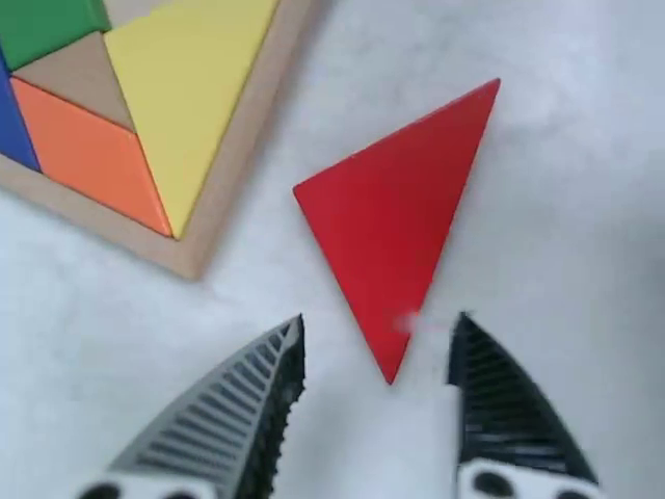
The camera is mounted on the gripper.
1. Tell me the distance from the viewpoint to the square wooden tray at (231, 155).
roughly 156 millimetres
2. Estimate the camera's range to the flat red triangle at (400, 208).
roughly 146 millimetres
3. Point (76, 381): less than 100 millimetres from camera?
nope
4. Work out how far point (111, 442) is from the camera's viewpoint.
roughly 172 millimetres
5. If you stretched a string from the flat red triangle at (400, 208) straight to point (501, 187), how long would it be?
roughly 31 millimetres
